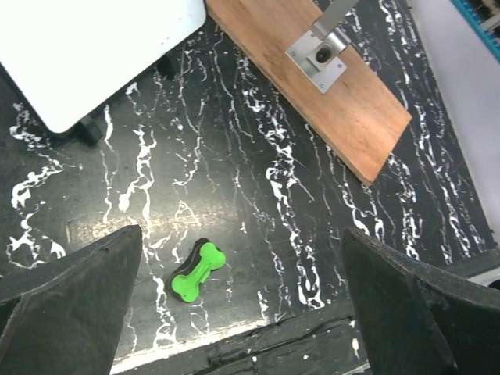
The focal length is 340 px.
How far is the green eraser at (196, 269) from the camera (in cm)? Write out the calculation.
Actual size ≈ 7.5 cm
Opposite edges: (176, 295), (215, 246)
Size in the image = √((215 - 176)² + (295 - 246)²) = 63 px
Distance = focal length · actual size / size in the image = 340 · 7.5 / 63 = 40.5 cm
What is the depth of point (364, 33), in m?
0.729
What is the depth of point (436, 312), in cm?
7.6
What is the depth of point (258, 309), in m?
0.444
